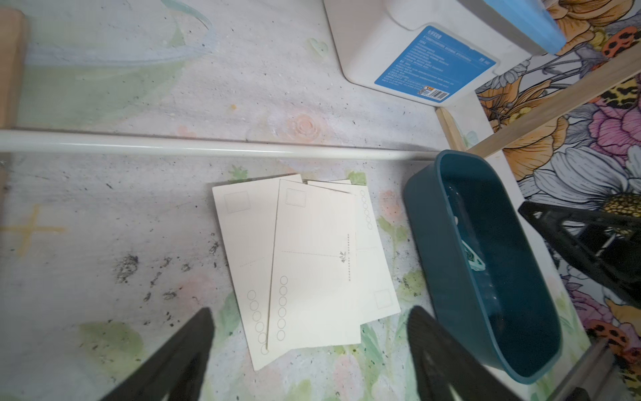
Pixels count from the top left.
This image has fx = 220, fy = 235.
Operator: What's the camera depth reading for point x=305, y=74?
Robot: 0.318 meters
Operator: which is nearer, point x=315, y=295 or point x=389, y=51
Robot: point x=315, y=295
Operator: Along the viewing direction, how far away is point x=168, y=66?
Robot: 0.225 meters
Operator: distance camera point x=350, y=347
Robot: 0.215 meters
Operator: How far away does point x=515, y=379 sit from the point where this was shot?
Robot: 0.215 meters
